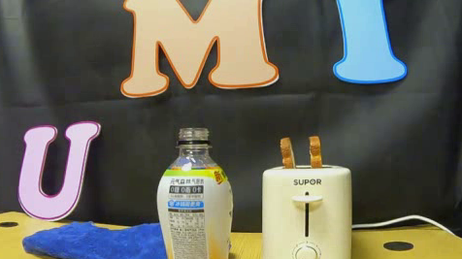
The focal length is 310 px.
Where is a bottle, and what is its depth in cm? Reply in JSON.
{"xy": [193, 189], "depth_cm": 23.1}
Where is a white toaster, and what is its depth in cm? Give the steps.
Position in the image: (305, 221)
Edges: (262, 220), (351, 220)
Size in the image = 351 − 262 = 89 px
True size ≈ 12.3 cm
Depth = focal length × true size ÷ size in the image = 310 × 12.3 ÷ 89 = 42.8 cm
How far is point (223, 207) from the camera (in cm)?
24.5
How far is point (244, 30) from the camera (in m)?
0.67
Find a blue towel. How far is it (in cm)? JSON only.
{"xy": [119, 252], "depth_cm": 42.2}
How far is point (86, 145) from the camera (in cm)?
70.3
